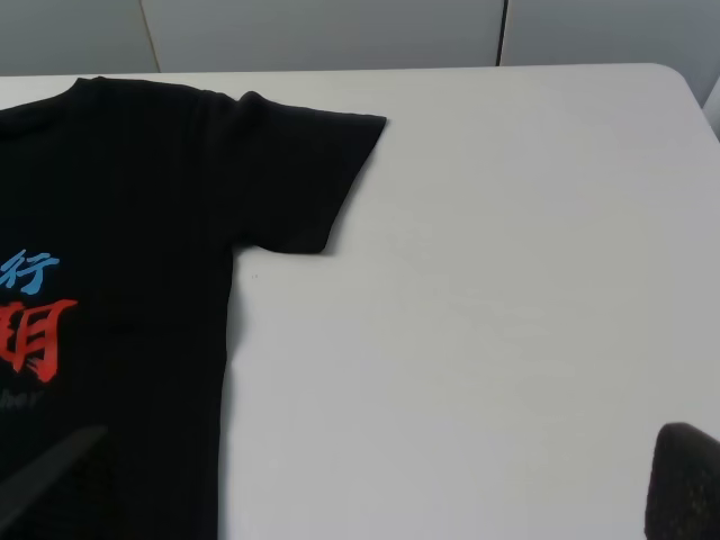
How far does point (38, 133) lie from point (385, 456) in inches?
17.27

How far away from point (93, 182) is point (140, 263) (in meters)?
0.11

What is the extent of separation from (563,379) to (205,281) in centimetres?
24.9

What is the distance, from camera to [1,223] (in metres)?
0.54

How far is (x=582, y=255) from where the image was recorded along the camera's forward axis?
0.50m

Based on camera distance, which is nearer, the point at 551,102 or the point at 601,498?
the point at 601,498

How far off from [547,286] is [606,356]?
0.06 metres

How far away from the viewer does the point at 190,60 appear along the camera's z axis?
0.78m

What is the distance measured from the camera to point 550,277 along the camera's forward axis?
0.48 metres

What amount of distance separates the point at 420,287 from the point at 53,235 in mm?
281

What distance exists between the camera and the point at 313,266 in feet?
1.61

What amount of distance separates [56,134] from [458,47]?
430 mm

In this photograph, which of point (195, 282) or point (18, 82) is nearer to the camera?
point (195, 282)

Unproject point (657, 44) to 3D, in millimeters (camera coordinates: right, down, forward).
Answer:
(325, -250, 762)

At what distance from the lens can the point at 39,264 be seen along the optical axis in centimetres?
50.4

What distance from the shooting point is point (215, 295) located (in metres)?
0.47

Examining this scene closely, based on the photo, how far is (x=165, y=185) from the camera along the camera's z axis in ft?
1.84

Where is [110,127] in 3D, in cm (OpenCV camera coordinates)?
(-22.4, -12.8, 61.5)

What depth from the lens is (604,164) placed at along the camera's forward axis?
0.56 meters

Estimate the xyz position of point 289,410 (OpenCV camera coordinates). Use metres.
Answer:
(-0.044, 0.084, 0.416)
